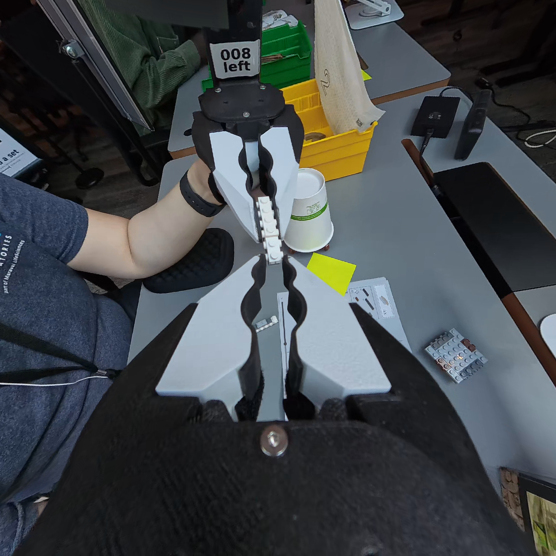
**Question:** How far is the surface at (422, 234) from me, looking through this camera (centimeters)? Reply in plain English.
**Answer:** Measured from the camera, the surface at (422, 234) is 39.5 centimeters away.

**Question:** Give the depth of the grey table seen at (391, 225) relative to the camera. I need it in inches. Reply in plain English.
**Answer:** The grey table seen at (391, 225) has a depth from the camera of 16.3 inches.

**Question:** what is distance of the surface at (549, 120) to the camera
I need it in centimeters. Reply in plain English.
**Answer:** Looking through the camera, the surface at (549, 120) is about 140.8 centimeters away.

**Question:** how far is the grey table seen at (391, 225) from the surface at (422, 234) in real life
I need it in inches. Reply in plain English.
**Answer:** Straight-line distance, the surface at (422, 234) to the grey table seen at (391, 225): 2.0 inches.

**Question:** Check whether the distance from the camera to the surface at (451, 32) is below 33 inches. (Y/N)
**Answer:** N

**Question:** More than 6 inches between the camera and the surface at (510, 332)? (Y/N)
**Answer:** Y

